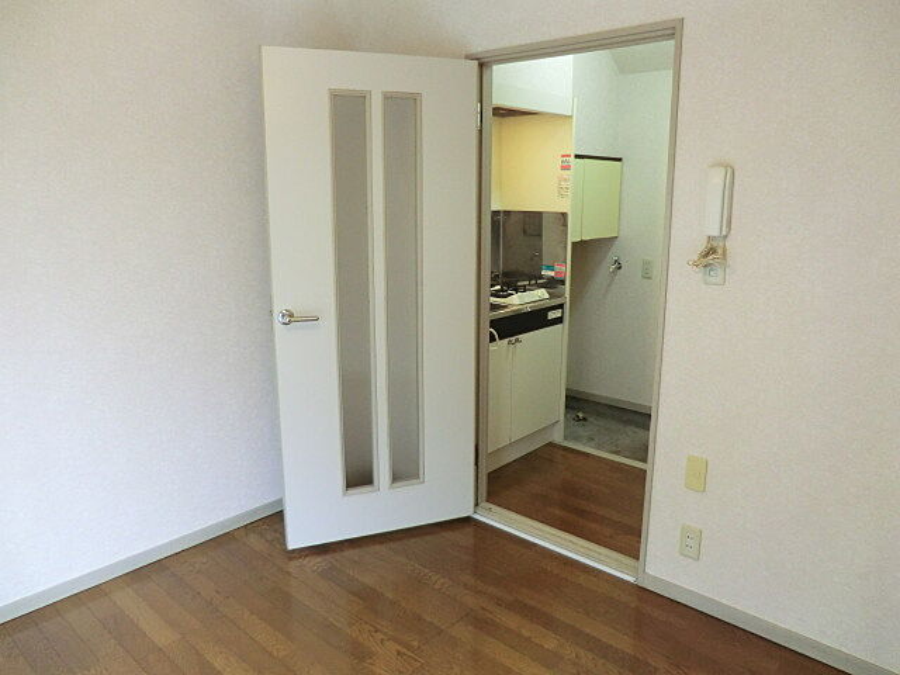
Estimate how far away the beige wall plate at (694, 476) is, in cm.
222.6
